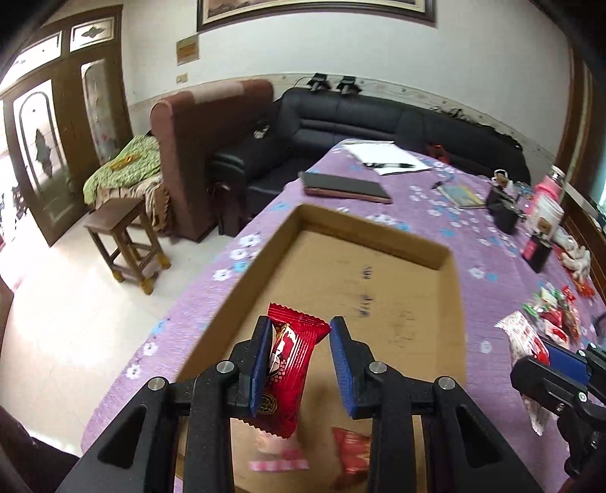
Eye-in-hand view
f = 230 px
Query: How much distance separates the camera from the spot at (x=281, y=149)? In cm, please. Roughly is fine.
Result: Somewhere near 134 cm.
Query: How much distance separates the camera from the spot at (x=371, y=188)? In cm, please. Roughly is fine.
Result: Somewhere near 39 cm.
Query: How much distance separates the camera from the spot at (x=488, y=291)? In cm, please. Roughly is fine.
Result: Somewhere near 24 cm.
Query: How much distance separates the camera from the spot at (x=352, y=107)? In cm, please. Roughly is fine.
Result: Somewhere near 119 cm.
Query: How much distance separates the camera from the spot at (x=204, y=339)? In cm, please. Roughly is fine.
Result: Somewhere near 16 cm.
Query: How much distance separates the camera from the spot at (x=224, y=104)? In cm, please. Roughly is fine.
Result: Somewhere near 107 cm.
